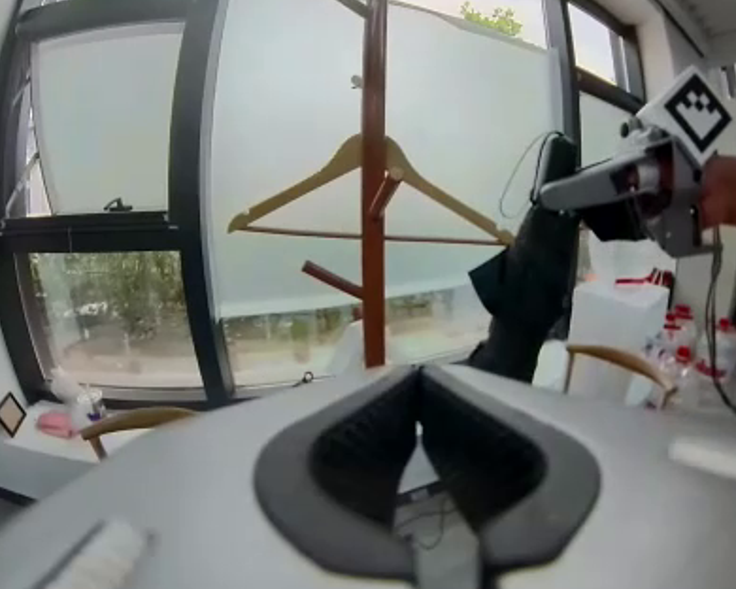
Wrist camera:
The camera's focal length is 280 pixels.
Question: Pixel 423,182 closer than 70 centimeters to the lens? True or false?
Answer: true

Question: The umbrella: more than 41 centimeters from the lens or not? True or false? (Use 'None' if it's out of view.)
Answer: false

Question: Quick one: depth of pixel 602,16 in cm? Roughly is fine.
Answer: 91

